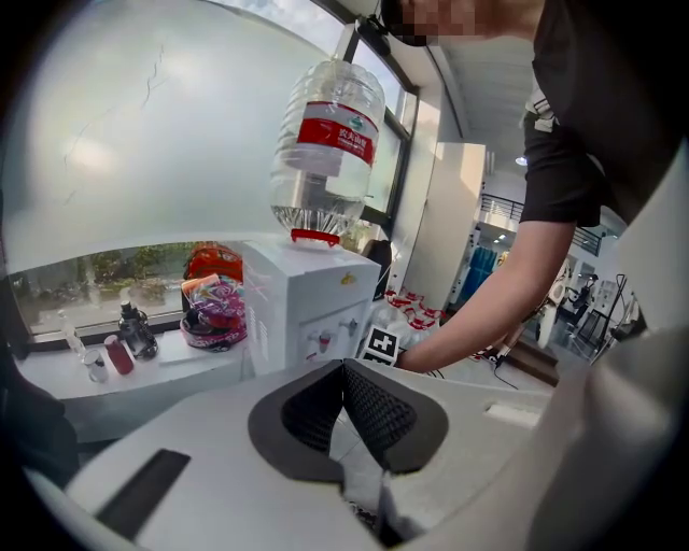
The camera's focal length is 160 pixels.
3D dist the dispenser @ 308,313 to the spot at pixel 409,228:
137.2 centimetres
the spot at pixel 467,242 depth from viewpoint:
108.6 centimetres
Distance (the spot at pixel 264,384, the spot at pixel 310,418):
2.9 centimetres
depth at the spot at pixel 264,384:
6.4 centimetres
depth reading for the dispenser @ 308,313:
31.9 centimetres
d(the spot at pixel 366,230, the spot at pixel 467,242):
86.4 centimetres
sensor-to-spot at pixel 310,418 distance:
6.6 centimetres
